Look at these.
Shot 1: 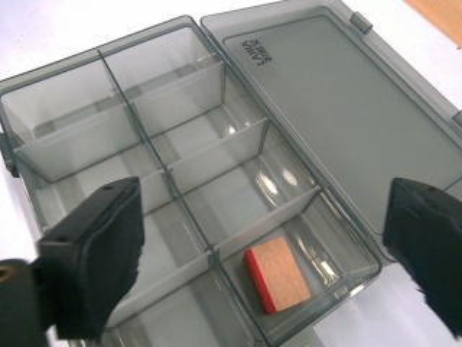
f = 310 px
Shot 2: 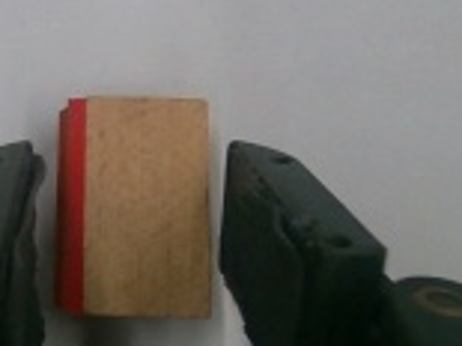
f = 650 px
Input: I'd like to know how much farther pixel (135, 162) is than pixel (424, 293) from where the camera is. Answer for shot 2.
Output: 1.2 inches.
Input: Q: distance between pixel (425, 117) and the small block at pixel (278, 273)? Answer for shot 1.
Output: 6.4 inches.
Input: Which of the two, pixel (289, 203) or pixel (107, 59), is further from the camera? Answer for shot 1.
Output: Pixel (107, 59).
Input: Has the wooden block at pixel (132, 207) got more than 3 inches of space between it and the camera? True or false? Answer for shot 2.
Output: True.
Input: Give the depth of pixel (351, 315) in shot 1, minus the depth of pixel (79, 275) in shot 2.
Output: 2.9 inches.
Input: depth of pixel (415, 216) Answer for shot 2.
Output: 5.1 inches.
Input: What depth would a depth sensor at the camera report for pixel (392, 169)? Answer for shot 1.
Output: 8.2 inches.
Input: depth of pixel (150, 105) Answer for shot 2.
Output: 4.2 inches.
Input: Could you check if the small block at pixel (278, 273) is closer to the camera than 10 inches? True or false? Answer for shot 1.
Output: True.
